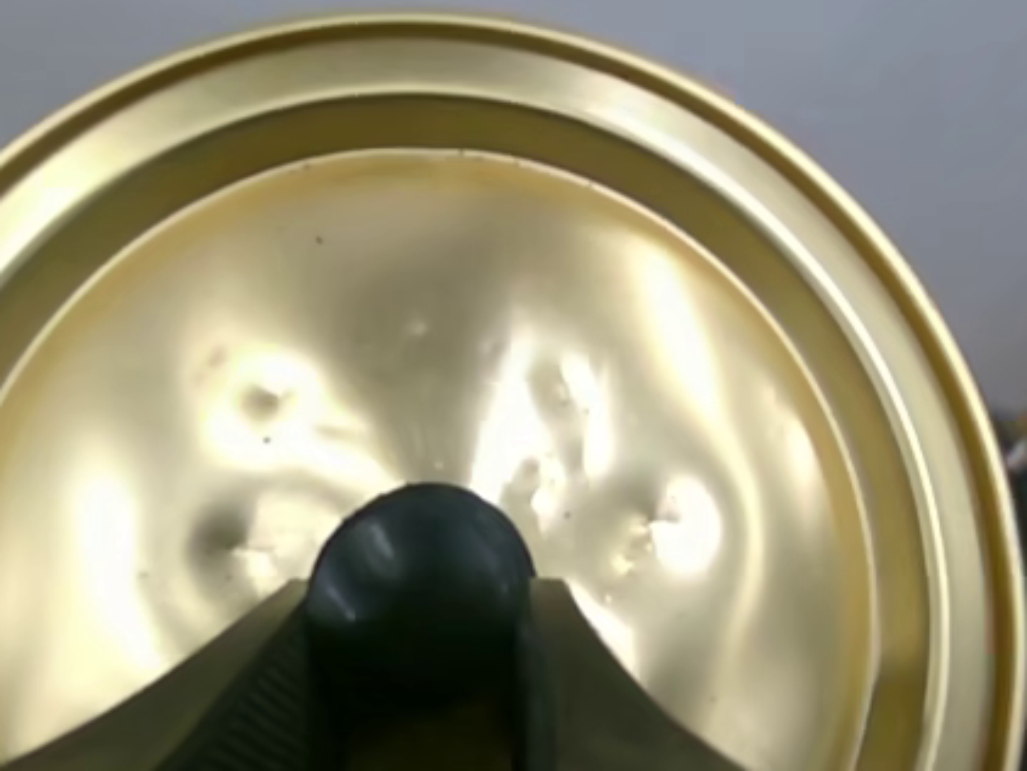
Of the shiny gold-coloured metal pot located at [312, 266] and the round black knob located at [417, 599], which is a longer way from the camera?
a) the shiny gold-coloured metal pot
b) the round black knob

a)

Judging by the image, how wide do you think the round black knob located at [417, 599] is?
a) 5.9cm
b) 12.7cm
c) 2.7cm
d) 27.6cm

c)

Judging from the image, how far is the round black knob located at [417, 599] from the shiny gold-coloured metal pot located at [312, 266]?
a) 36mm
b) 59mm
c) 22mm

b)

